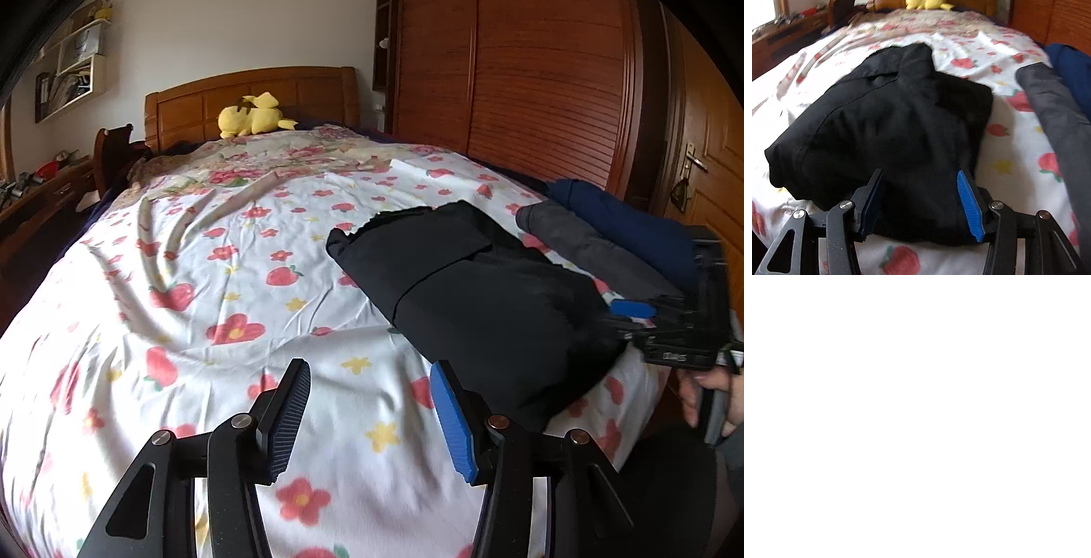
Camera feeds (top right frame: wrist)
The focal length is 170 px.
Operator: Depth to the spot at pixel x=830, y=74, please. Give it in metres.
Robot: 0.409 m
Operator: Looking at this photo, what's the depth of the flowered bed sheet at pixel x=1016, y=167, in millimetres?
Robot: 181 mm
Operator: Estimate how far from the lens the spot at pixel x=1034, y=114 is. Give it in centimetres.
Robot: 24.6 cm
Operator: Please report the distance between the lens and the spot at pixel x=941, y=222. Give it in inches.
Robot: 4.4 in
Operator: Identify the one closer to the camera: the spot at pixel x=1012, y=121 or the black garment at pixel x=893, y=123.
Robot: the black garment at pixel x=893, y=123
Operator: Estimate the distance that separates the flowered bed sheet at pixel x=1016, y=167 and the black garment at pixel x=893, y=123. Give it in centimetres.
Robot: 15.3 cm
